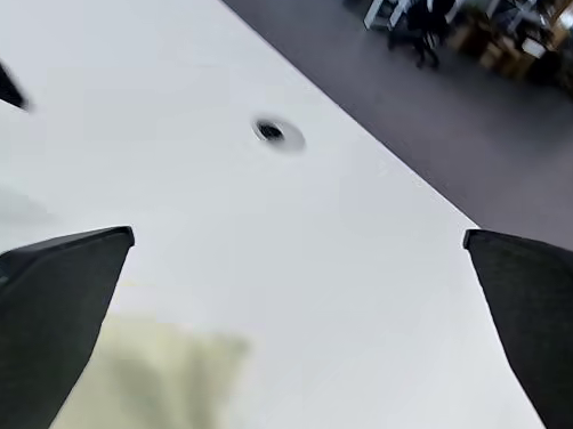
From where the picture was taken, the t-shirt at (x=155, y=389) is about 7 inches away.
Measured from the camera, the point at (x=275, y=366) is 8 inches away.
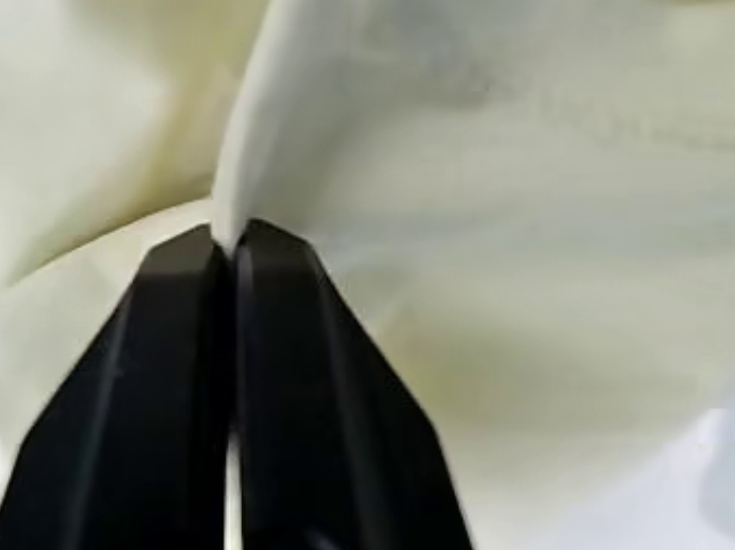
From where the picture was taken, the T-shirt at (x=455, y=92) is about 4 inches away.
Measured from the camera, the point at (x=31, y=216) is 4 inches away.
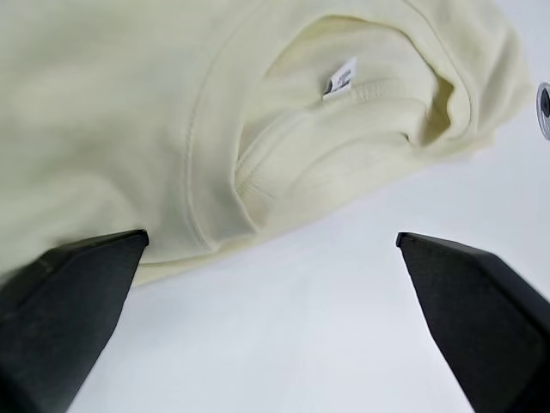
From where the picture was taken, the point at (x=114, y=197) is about 4 inches away.
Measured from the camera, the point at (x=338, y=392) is 6 inches away.
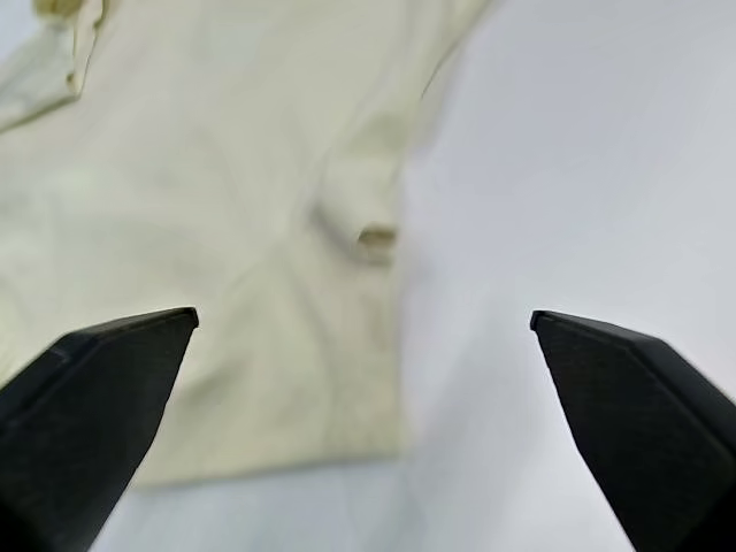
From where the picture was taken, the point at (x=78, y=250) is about 9 inches away.
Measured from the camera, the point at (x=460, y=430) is 6 inches away.
